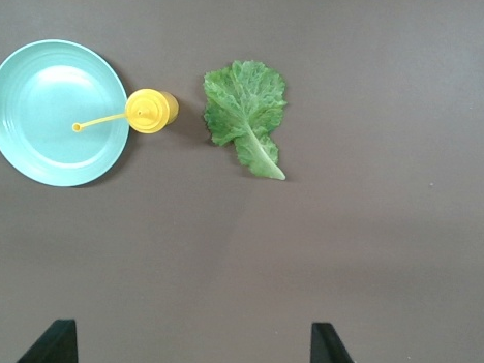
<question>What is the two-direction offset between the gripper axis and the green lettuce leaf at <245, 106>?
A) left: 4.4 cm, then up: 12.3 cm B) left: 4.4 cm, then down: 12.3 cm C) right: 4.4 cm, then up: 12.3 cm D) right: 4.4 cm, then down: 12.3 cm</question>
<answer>C</answer>
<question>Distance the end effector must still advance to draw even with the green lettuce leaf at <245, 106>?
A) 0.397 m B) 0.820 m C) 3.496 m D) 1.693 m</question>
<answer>A</answer>
